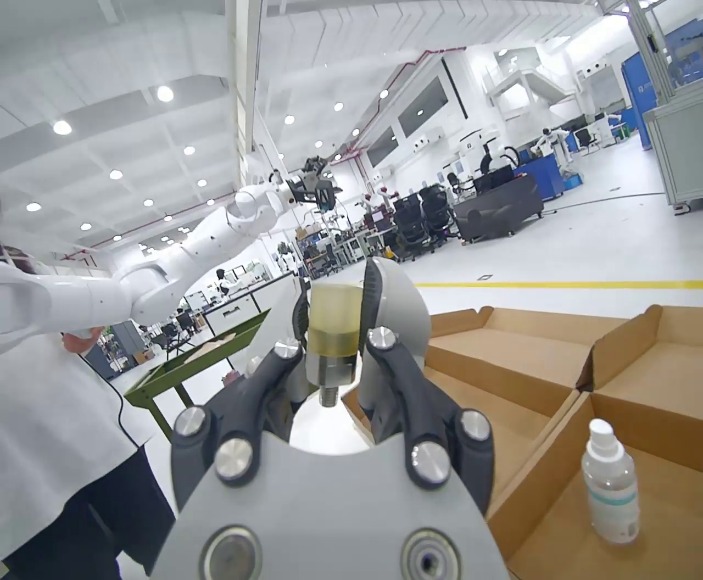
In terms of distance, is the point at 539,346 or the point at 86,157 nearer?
the point at 539,346

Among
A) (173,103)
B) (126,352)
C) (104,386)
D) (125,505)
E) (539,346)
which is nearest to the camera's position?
(539,346)

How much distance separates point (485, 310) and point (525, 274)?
1.761 meters

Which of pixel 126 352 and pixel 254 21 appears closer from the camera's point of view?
pixel 254 21

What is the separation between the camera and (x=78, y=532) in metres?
0.477

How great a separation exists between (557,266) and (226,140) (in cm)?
585.9

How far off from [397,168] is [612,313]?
628.7 centimetres

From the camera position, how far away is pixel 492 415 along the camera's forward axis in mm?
391

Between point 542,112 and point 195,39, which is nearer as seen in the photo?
point 195,39

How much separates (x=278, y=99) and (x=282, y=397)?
551.1 cm

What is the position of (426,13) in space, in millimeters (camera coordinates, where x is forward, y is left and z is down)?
(3224, -1166, -3553)

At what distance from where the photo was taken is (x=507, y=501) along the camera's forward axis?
0.762 feet

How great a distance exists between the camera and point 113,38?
243.2 centimetres

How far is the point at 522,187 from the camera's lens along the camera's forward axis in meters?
2.965

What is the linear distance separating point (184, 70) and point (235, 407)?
4556 mm

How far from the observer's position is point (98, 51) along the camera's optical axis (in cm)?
246.2

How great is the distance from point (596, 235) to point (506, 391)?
2521 mm

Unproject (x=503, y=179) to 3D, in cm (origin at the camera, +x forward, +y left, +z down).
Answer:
(307.2, -199.0, -121.6)

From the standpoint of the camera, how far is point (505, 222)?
3030mm

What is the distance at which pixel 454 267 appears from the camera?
3.064 metres

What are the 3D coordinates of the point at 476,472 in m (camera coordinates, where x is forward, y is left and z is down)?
(0.059, -0.033, 0.046)

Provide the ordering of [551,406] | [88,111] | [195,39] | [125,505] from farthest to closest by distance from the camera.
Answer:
[88,111]
[195,39]
[125,505]
[551,406]

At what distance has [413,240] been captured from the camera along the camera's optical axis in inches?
161.79
